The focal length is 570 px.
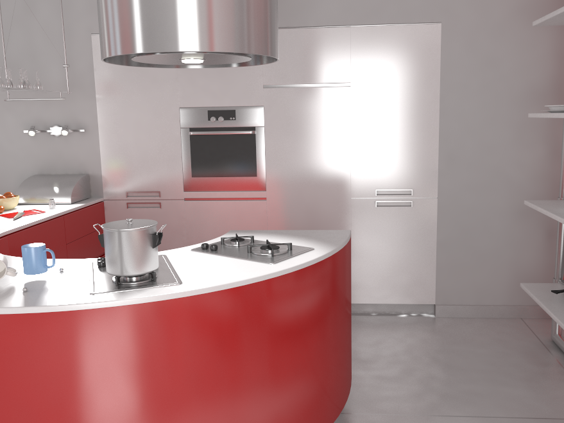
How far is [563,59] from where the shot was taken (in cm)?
368

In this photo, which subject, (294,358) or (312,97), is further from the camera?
(312,97)

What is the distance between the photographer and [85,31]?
401cm

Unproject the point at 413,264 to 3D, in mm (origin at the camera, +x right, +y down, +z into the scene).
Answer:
(935, 379, 4020)

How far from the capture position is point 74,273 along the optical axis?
214 centimetres

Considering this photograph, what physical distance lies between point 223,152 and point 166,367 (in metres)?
2.34

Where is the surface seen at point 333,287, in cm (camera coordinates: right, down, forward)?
(22, 32, 243)

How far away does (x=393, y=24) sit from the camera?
377cm

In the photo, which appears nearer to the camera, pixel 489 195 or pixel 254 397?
pixel 254 397

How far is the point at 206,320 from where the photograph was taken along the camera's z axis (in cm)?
194

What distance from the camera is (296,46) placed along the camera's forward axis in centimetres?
386

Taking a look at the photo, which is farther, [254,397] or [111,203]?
[111,203]

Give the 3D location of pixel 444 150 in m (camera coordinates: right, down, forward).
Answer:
(1.12, -0.42, 3.86)

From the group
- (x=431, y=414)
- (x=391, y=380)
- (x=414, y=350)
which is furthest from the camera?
(x=414, y=350)

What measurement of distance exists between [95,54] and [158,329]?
2.77 m

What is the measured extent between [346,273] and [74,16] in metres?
2.76

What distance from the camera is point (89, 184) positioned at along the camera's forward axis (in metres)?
4.17

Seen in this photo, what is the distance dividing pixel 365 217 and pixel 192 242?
1.27 metres

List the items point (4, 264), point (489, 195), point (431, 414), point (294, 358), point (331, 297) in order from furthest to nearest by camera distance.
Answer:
point (489, 195) → point (431, 414) → point (331, 297) → point (294, 358) → point (4, 264)

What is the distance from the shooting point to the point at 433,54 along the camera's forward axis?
12.4 feet

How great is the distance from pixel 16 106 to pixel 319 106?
2181 millimetres

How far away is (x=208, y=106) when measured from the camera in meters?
3.99

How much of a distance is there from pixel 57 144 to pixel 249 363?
279 cm
